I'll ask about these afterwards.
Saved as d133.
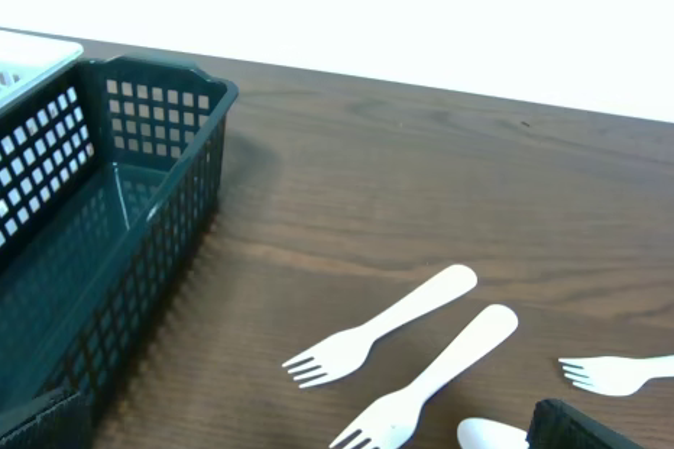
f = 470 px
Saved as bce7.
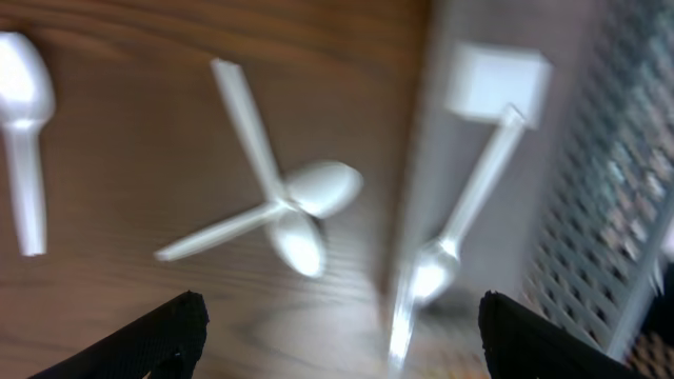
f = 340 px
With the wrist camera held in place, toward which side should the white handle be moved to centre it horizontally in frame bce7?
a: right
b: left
a: right
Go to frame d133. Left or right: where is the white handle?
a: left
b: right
b: right
